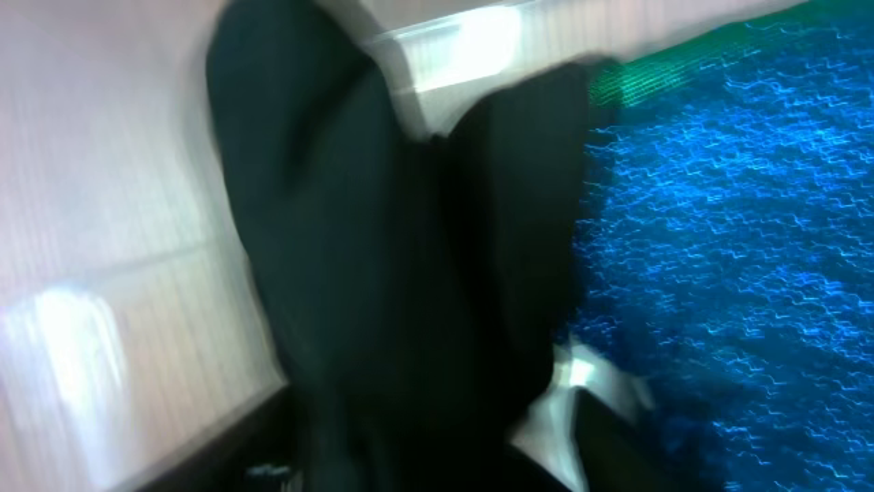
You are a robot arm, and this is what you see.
- tool tip to the sparkly fabric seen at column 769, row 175 along axis: 72 mm
- TCP lateral offset to the black cloth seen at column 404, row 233: Left: 12 mm
- the sparkly fabric vertical misalignment, end effector frame: Up: 31 mm
